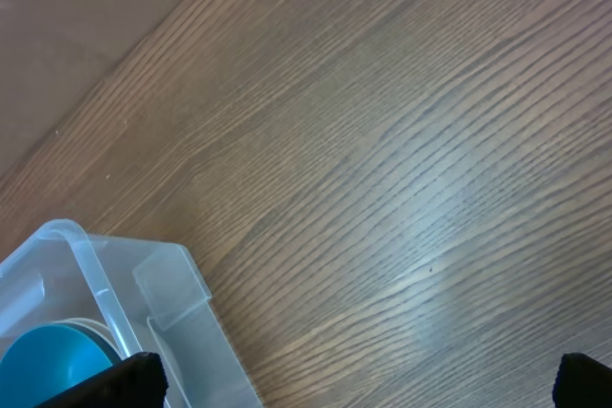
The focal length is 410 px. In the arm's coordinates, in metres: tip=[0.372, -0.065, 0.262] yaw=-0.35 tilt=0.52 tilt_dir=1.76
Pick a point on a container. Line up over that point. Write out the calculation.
Container: pixel (60, 260)
Going straight down, the gripper lands at: (443, 270)
Error right in the image ≈ -0.306 m
Error up in the image ≈ 0.007 m
Image right, in the arm's axes = (cos(yaw), sin(yaw)) = (cos(-0.35), sin(-0.35)) = (0.939, -0.343)
Image up, in the arm's axes = (-sin(yaw), cos(yaw)) = (0.343, 0.939)
Move = error right × image right + error up × image up = -0.306 × (0.939, -0.343) + 0.007 × (0.343, 0.939) = (-0.285, 0.112) m
Target = tip + move = (0.372, -0.065) + (-0.285, 0.112) = (0.087, 0.047) m
Distance to move = √((-0.285)² + 0.112²) = 0.306 m
Lined up before moving (within 0.02 m)? 0.306 ≥ 0.02, so no
